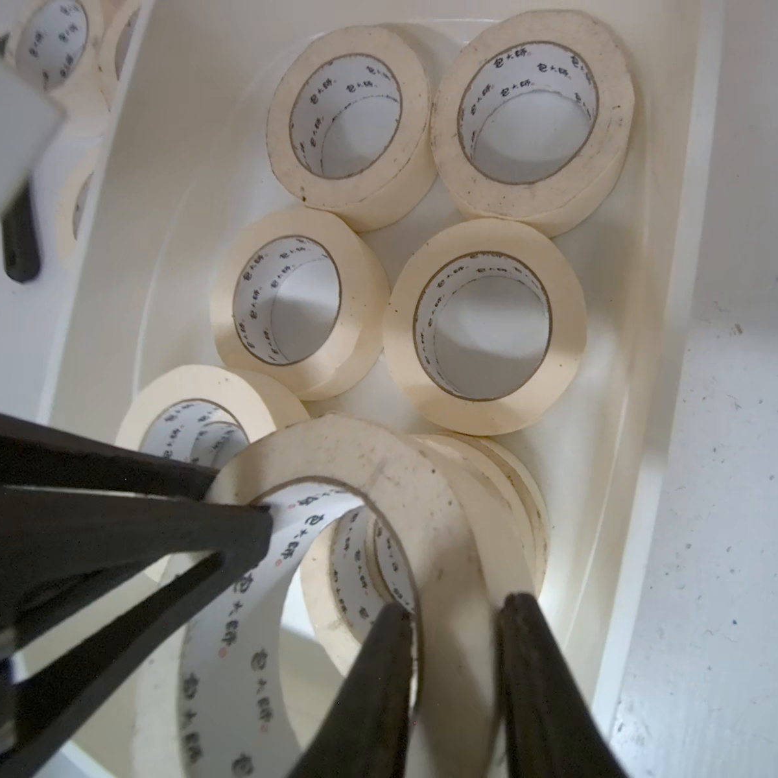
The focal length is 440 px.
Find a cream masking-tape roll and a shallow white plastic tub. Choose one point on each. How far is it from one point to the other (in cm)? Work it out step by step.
Cream masking-tape roll: pixel (583, 93), depth ≈ 26.3 cm
Shallow white plastic tub: pixel (189, 182), depth ≈ 30.8 cm
Gap in the image plane ≈ 26.5 cm
Depth gap = 30.8 − 26.3 = 4.5 cm
Straight-line distance = √(gap in the image plane² + depth gap²) = √(26.5² + 4.5²) = 26.9 cm
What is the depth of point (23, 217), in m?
0.391
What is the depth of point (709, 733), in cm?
23.5
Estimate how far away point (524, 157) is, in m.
0.283
